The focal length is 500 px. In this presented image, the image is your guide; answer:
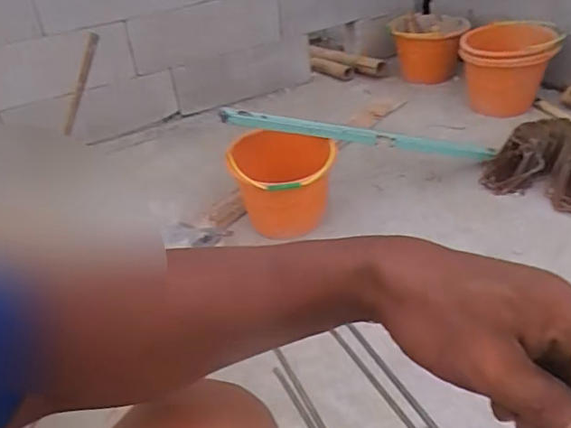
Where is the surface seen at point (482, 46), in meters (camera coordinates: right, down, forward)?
(0.679, -0.576, 1.732)

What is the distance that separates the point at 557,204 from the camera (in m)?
1.39

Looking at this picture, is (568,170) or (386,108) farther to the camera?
(386,108)

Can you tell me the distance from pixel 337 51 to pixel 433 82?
1.680 feet

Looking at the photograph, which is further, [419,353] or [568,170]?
[568,170]

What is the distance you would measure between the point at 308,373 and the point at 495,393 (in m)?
0.79

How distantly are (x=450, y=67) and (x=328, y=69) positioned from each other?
0.59 m

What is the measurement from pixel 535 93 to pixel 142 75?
1586mm

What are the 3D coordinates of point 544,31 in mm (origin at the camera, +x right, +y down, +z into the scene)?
(853, -603, 1661)

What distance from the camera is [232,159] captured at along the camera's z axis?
1536 mm

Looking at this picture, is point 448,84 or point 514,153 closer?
point 514,153

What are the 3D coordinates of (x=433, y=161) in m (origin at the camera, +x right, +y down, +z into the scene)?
(0.456, -0.163, 1.554)

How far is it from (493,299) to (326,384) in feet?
2.64

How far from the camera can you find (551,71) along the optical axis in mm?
1817

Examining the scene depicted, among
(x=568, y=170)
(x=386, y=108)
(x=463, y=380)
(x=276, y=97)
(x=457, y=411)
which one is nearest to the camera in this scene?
(x=463, y=380)

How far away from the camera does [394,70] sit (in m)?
2.19

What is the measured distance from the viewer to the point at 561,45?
1.71m

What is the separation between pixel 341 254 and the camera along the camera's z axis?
0.25 m

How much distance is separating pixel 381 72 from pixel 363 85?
105mm

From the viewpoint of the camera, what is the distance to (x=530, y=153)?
4.629ft

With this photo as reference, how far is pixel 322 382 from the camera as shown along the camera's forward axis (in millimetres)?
962

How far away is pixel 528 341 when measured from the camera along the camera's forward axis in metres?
0.21

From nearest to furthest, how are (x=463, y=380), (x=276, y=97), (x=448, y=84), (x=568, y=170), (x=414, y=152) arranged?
(x=463, y=380) < (x=568, y=170) < (x=414, y=152) < (x=448, y=84) < (x=276, y=97)
